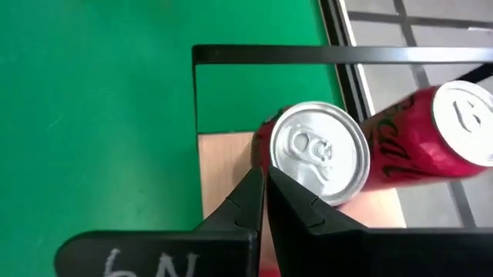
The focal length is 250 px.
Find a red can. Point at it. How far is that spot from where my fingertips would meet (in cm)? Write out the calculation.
Where the fingertips would meet: at (269, 180), depth ≈ 10.9 cm
Red can: at (319, 154), depth ≈ 12.8 cm
Ahead = object depth − fingertip depth = 12.8 − 10.9 = 1.9 cm
Right of the fingertips ≈ 2.8 cm
Down from the fingertips ≈ -1.0 cm
Total distance = √(ahead² + right² + down²) = √(1.9² + 2.8² + (-1.0)²) = 3.5 cm
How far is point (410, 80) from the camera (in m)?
1.457
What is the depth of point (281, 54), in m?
0.129
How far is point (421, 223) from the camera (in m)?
1.206
